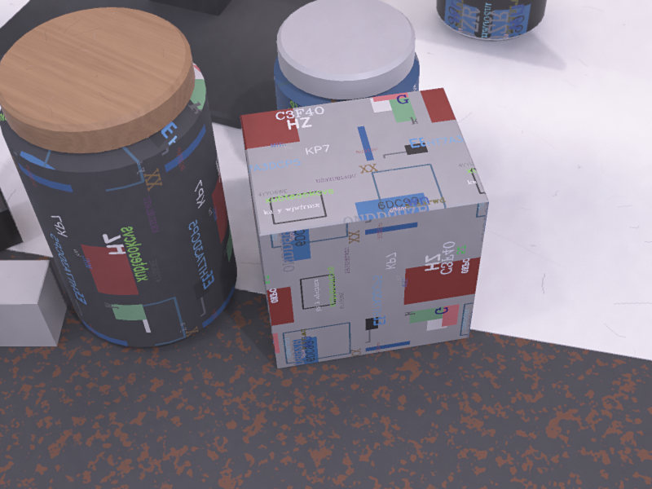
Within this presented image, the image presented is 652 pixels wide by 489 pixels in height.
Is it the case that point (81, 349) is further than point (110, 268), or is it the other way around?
point (81, 349)

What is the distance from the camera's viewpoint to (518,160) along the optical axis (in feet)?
1.719

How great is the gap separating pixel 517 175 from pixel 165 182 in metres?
0.232

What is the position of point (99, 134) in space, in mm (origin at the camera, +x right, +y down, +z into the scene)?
(-86, -42, 340)

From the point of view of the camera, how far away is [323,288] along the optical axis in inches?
15.52

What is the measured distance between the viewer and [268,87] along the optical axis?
1.837ft

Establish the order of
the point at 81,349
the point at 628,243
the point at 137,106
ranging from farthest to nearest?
the point at 628,243
the point at 81,349
the point at 137,106

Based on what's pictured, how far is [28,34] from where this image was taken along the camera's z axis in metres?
0.375

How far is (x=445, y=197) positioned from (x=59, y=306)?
209 millimetres

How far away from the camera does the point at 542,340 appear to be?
441mm

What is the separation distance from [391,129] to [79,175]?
137 mm

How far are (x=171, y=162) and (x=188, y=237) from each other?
0.151ft

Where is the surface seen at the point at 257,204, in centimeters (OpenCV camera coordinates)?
(-2.9, -1.6, 37.1)

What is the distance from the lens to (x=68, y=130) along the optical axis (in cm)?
33.7

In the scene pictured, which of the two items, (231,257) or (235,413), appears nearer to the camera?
(235,413)

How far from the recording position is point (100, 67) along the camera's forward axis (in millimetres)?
359

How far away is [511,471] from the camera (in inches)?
15.65
